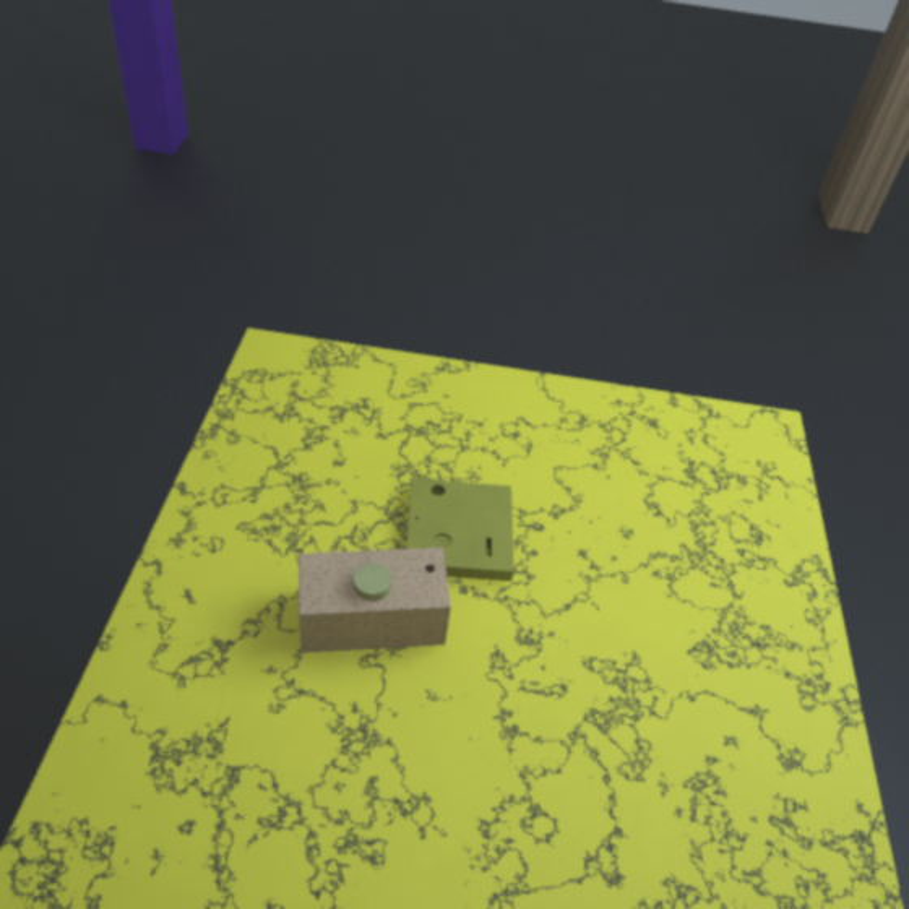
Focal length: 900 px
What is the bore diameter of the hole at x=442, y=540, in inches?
Approximately 0.9 inches
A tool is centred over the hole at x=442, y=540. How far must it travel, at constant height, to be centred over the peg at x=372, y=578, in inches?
Approximately 5.4 inches
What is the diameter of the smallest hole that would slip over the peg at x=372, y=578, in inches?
Approximately 1.6 inches
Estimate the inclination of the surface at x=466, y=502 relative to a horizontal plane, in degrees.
Approximately 0 degrees
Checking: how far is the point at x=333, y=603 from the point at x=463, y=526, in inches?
Approximately 8.7 inches
